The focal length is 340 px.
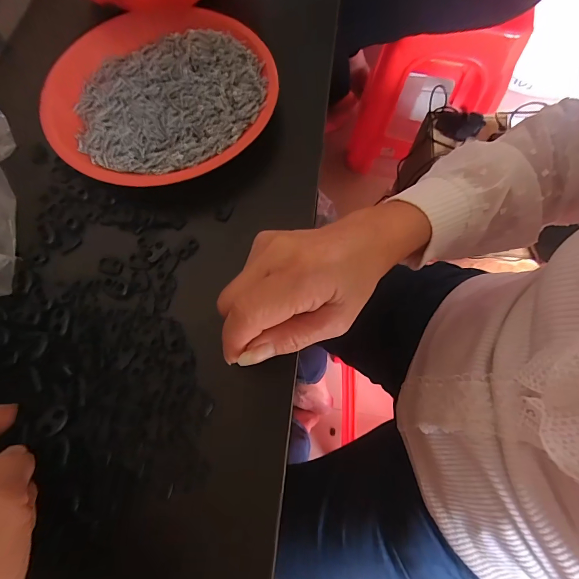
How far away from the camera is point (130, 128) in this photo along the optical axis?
28.5 centimetres

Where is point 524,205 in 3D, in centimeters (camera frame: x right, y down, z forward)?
(18.9, -6.7, 27.7)

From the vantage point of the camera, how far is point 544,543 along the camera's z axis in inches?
9.39

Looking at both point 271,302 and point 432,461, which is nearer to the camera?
point 271,302

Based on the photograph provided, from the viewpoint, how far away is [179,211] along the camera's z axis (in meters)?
0.281

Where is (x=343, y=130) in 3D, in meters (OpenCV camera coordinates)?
(0.187, -0.558, 1.203)

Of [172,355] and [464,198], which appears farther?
[464,198]

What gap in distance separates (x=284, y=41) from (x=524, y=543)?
0.586 meters

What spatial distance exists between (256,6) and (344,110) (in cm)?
81.8

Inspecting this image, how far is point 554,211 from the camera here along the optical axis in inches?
11.74

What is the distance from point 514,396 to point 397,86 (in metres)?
0.919

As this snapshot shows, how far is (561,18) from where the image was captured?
1041mm

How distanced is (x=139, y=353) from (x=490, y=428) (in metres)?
0.271

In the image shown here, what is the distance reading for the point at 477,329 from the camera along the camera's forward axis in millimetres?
309

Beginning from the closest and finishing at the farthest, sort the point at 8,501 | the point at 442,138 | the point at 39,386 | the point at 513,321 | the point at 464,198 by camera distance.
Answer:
the point at 8,501 → the point at 39,386 → the point at 464,198 → the point at 513,321 → the point at 442,138

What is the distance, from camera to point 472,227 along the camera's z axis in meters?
0.272

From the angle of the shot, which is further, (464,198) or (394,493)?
(394,493)

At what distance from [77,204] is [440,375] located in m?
0.348

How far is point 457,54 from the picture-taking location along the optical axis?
32.55 inches

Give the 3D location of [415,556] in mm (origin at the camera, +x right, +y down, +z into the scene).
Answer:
(127, 270, 343)

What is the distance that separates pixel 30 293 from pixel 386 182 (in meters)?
1.217

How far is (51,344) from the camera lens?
23.8 centimetres

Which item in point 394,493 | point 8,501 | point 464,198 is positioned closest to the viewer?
point 8,501
